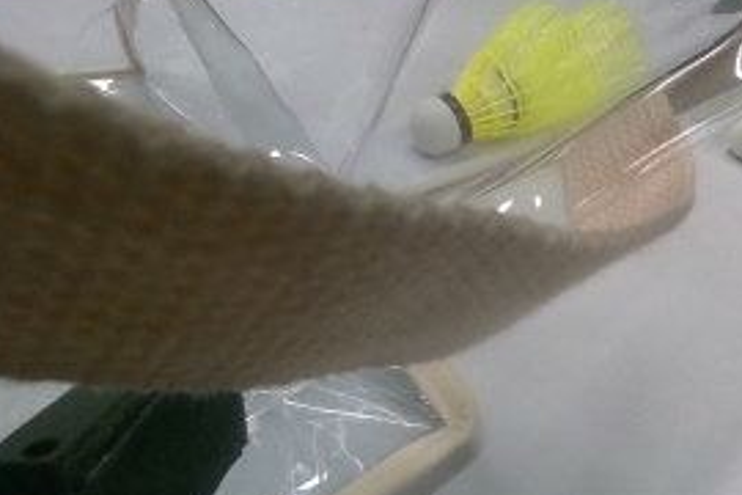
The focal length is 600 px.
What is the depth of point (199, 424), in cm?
7.6
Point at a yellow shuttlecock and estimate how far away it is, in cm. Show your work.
Position in the image: (556, 64)
Edges: (504, 22), (540, 129)
Apparent size = √((540 - 504)² + (129 - 22)²) = 113 px
True size ≈ 5.3 cm
Distance from the camera = focal length × true size / apparent size = 600 × 5.3 / 113 = 28.1 cm
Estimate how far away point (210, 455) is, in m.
0.080
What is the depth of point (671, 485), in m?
0.175
